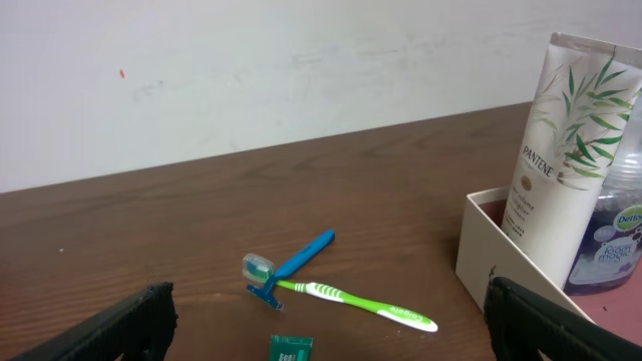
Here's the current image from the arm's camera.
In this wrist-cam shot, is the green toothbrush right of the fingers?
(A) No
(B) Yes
(A)

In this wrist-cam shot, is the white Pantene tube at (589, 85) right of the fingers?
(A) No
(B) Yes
(B)

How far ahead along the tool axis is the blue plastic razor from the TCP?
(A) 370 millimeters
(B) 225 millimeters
(B)

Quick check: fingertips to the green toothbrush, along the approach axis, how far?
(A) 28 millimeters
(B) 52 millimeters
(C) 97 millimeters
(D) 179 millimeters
(D)

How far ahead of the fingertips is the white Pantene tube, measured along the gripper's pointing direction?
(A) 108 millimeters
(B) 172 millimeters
(A)

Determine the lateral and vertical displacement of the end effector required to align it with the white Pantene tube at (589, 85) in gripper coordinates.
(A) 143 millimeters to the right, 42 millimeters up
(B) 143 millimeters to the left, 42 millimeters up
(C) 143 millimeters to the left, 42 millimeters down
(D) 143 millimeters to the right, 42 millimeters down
(A)

